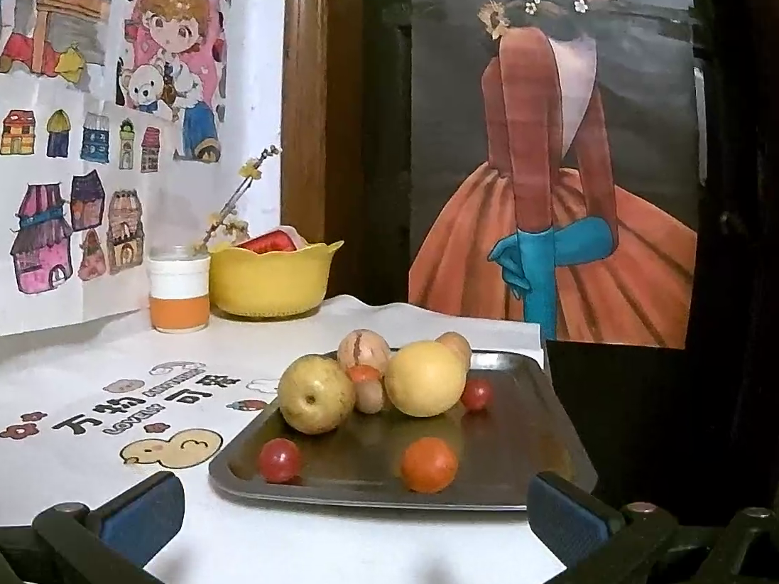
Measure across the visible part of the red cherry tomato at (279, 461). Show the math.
Actual size: about 2.5 cm
Endpoints: (257, 461), (302, 461)
Apparent size = 302 - 257 = 45 px
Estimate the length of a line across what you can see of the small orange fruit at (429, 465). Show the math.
Actual size: about 3.0 cm
Endpoints: (400, 465), (459, 465)
Apparent size = 459 - 400 = 59 px
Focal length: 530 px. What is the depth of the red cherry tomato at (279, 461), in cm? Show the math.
Distance = focal length * actual size / apparent size = 530 * 2.5 / 45 = 29.4 cm
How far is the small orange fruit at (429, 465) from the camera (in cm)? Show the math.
Distance = focal length * actual size / apparent size = 530 * 3.0 / 59 = 26.9 cm
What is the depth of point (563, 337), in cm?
102.0
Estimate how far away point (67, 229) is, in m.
0.50
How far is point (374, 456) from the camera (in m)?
0.32
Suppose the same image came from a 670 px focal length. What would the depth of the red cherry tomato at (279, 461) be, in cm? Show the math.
Distance = focal length * actual size / apparent size = 670 * 2.5 / 45 = 37.2 cm
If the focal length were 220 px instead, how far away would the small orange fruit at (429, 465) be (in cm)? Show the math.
Distance = focal length * actual size / apparent size = 220 * 3.0 / 59 = 11.2 cm
